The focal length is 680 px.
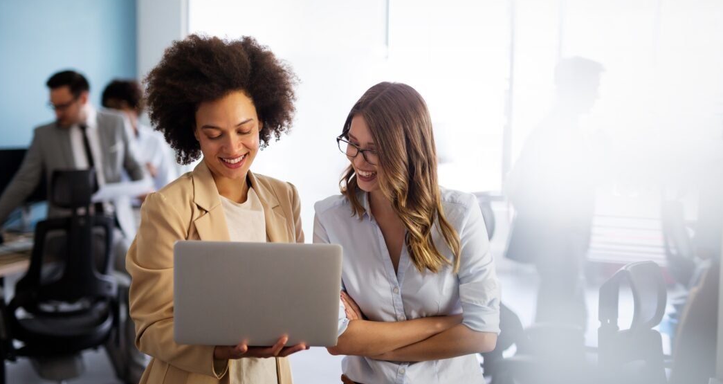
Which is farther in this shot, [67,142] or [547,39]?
[67,142]

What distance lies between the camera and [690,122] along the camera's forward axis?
7.81 feet

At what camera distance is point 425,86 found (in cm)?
281

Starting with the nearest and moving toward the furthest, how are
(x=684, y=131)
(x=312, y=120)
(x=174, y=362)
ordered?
(x=174, y=362)
(x=684, y=131)
(x=312, y=120)

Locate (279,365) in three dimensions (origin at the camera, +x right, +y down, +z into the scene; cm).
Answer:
(-20, 42, 165)

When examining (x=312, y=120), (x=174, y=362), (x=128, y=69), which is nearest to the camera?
(x=174, y=362)

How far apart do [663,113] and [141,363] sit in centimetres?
291

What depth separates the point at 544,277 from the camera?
2639mm

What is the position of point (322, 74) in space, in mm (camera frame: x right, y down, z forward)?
(-178, -532, 3101)

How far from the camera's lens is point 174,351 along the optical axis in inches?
58.4

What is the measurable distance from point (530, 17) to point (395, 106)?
4.17ft

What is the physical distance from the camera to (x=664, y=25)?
94.9 inches

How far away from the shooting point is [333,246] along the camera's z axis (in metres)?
1.36

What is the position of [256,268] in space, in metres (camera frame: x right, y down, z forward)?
(-0.21, 0.15, 1.36)

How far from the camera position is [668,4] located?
2.40 m

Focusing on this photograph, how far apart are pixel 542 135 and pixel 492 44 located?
424 millimetres

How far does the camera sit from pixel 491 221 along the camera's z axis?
2.68m

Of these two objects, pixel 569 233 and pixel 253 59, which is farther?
pixel 569 233

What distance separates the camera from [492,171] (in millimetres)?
2696

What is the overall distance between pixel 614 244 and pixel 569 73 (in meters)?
0.66

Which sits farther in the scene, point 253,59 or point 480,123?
point 480,123

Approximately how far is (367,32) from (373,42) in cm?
6

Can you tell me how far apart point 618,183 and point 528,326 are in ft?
2.15
